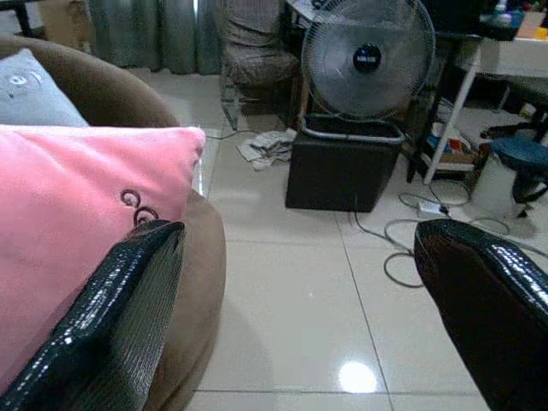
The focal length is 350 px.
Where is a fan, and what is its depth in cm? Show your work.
Location: (368, 49)
Edges: (302, 69), (428, 69)
Apparent size = 428 − 302 = 126 px
Actual size ≈ 43.7 cm
Distance from the camera = focal length × actual size / apparent size = 350 × 43.7 / 126 = 121.4 cm
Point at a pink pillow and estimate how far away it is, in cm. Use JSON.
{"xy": [79, 186], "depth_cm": 21.7}
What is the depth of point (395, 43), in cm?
116.8
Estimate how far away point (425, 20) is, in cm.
113.7
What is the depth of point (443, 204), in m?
1.499
